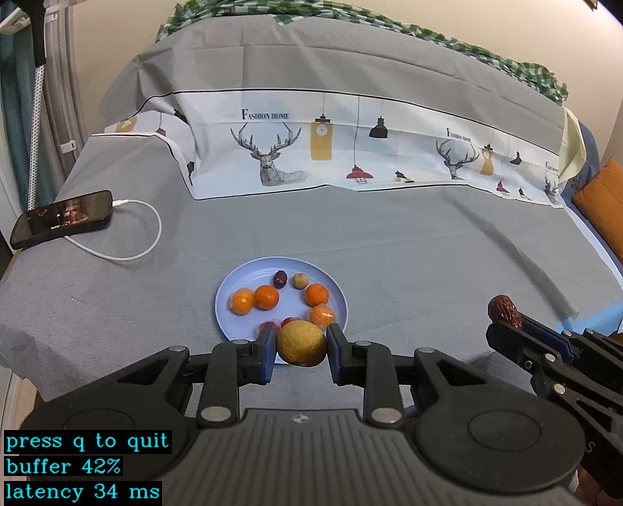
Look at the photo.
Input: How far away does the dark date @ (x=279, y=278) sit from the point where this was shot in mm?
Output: 467 mm.
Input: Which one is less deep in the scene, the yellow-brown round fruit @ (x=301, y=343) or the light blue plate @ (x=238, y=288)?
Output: The yellow-brown round fruit.
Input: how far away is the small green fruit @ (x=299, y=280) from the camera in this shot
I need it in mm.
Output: 469 mm.
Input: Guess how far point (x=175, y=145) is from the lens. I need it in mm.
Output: 537 mm.
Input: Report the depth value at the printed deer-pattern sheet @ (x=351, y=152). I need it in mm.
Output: 783 mm.
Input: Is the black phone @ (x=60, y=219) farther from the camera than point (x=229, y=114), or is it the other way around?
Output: Point (x=229, y=114).
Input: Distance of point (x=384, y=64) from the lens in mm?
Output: 649 mm.
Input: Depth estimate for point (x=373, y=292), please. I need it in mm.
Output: 495 mm.
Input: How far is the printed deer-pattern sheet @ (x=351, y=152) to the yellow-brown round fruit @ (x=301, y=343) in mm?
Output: 756 mm.
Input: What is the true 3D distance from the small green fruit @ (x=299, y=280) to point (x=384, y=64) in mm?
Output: 647 mm.
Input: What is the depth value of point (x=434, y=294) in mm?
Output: 503 mm.
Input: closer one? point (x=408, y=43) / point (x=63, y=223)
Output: Point (x=63, y=223).
